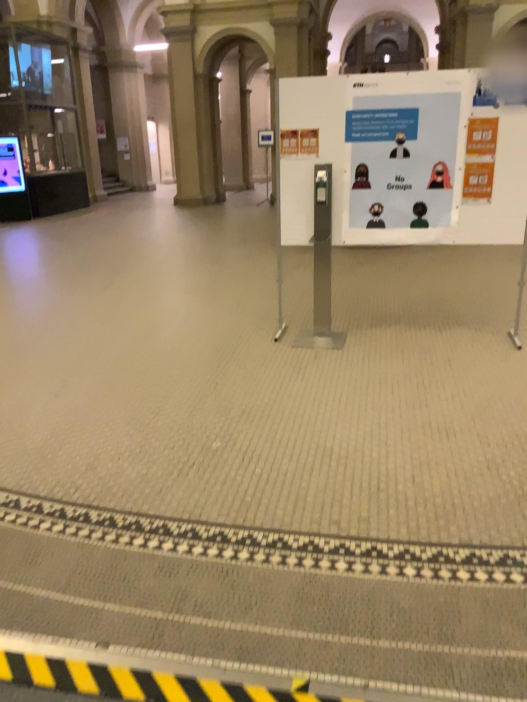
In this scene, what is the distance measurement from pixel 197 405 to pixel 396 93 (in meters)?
2.59

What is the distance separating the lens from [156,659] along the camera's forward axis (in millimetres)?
1837

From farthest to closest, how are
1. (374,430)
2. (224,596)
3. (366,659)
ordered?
1. (374,430)
2. (224,596)
3. (366,659)

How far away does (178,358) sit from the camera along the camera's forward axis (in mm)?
4320

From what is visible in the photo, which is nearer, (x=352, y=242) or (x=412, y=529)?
(x=412, y=529)

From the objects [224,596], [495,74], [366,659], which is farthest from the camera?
[495,74]

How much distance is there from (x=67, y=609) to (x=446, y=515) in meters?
1.53

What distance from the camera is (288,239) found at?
4.52 meters

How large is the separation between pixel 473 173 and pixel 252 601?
338cm

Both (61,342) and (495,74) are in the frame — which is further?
(61,342)

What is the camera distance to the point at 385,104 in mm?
4152

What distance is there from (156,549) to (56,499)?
25.0 inches

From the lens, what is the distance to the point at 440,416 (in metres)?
3.40

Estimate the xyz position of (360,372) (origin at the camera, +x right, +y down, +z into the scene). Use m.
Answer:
(0.67, 0.15, 4.08)

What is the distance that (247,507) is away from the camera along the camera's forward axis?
8.50 ft

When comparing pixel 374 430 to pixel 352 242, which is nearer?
pixel 374 430

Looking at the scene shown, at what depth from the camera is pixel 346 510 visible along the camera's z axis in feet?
8.37

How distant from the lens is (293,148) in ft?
14.2

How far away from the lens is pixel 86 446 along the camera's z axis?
315 cm

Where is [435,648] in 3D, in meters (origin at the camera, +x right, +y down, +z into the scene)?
(0.53, 0.93, 1.84)

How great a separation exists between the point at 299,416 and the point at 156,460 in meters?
0.90

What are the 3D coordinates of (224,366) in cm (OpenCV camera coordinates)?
(-27, 11, 419)

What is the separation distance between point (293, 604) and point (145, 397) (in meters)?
1.99
